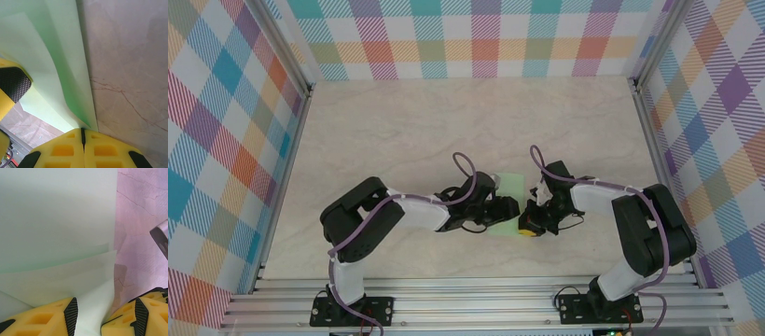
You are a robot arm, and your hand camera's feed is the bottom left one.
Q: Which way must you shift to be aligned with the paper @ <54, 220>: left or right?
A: I'm going with left.
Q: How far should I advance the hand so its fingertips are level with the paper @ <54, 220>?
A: Estimated 1.5 cm.
